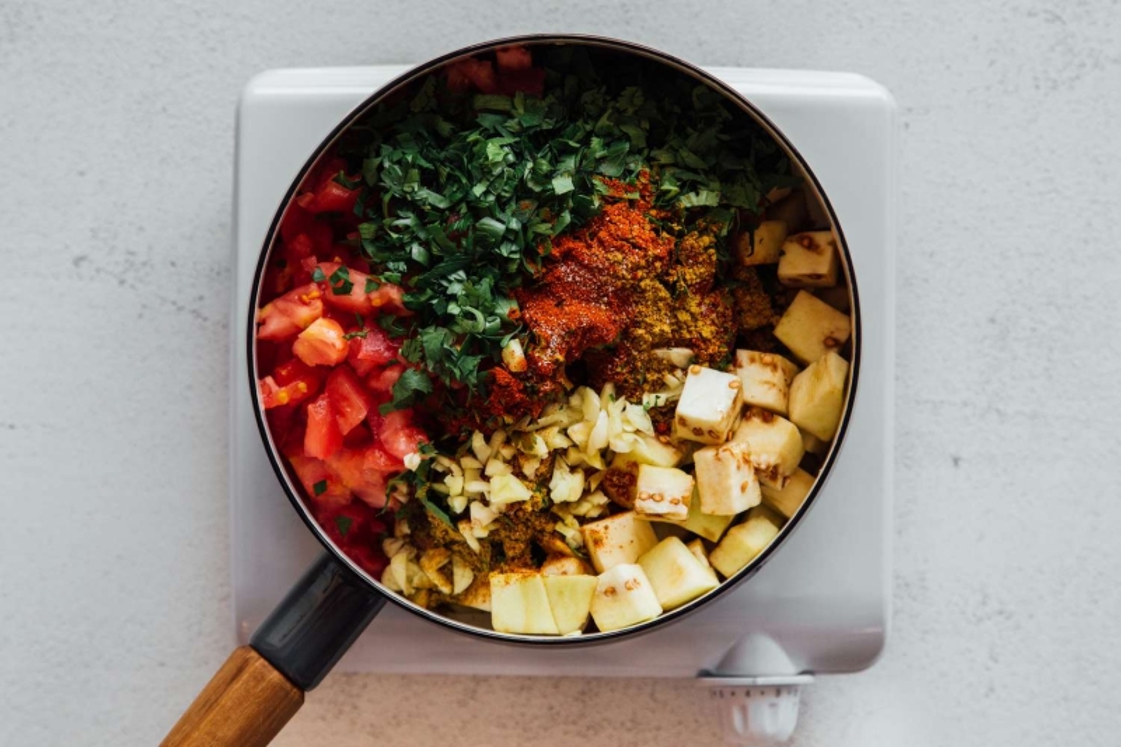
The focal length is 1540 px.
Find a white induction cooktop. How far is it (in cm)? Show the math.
Position in the image: (746, 621)
Edge pixels: (236, 341), (891, 475)
Size in the image = √((891 - 236)² + (475 - 341)²) = 669 px
Physical size ≈ 27.7 cm
Distance = focal length × physical size / size in the image = 1540 × 27.7 / 669 = 63.8 cm
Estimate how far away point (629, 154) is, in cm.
61.0
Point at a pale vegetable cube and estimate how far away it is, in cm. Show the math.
Position in the image: (820, 397)
Edge pixels: (810, 432), (831, 353)
Size in the image = √((831 - 810)² + (432 - 353)²) = 82 px
Physical size ≈ 3.2 cm
Distance = focal length × physical size / size in the image = 1540 × 3.2 / 82 = 60.1 cm
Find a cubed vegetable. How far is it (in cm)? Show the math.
Position in the image: (706, 405)
Edge pixels: (692, 440), (722, 372)
Size in the image = √((722 - 692)² + (440 - 372)²) = 74 px
Physical size ≈ 2.9 cm
Distance = focal length × physical size / size in the image = 1540 × 2.9 / 74 = 60.4 cm
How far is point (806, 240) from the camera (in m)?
0.606
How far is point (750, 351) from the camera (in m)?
0.617
